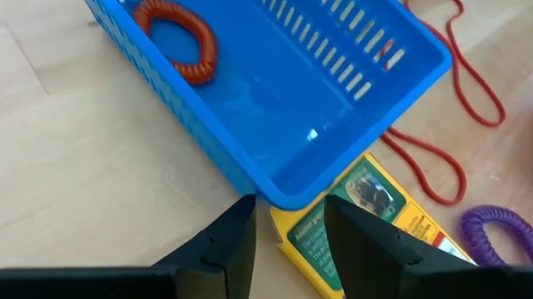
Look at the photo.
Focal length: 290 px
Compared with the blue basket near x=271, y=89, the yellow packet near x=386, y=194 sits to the right in the photo.
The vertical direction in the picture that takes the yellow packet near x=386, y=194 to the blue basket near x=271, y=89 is up.
